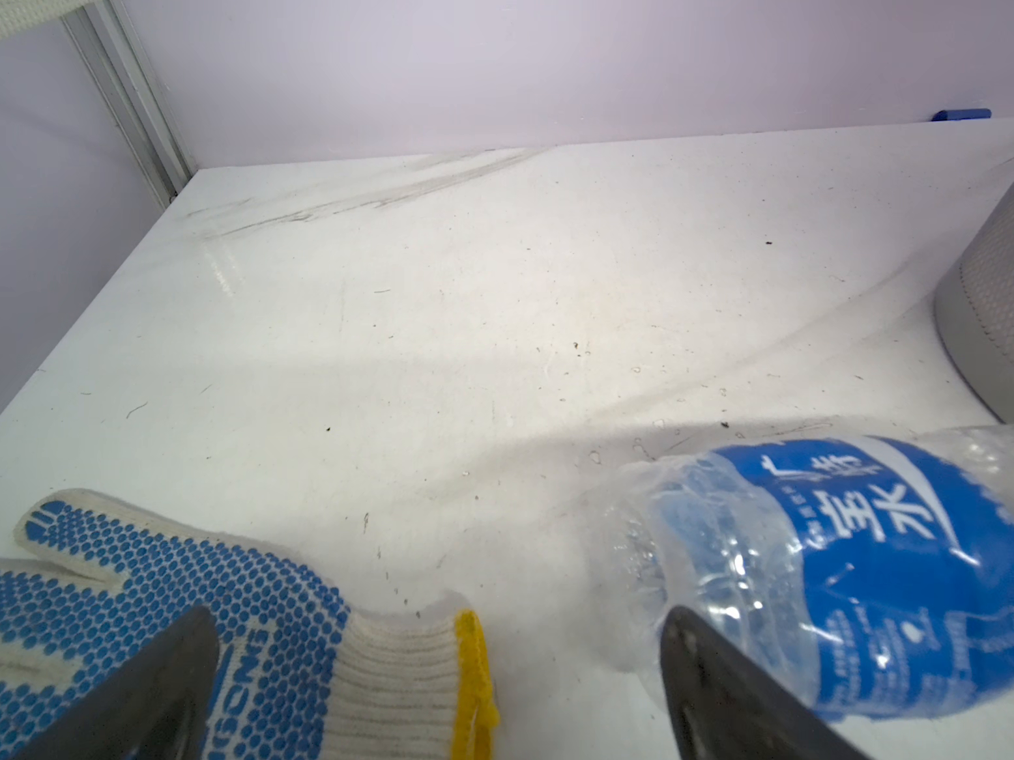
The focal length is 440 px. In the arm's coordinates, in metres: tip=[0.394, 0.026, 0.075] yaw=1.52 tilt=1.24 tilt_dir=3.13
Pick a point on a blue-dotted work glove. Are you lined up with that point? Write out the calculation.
Blue-dotted work glove: at (133, 610)
Going straight down, the gripper lands at: (453, 691)
Gap right in the image ≈ -0.114 m
Gap up in the image ≈ 0.026 m
Image right, in the arm's axes = (cos(yaw), sin(yaw)) = (cos(1.52), sin(1.52)) = (0.051, 0.999)
Image up, in the arm's axes = (-sin(yaw), cos(yaw)) = (-0.999, 0.051)
Move = gap right × image right + gap up × image up = -0.114 × (0.051, 0.999) + 0.026 × (-0.999, 0.051) = (-0.032, -0.113) m
Target = tip + move = (0.394, 0.026) + (-0.032, -0.113) = (0.362, -0.087) m
Distance to move = √((-0.032)² + (-0.113)²) = 0.117 m
Lined up (within 0.02 m)? 0.117 ≥ 0.02, so no
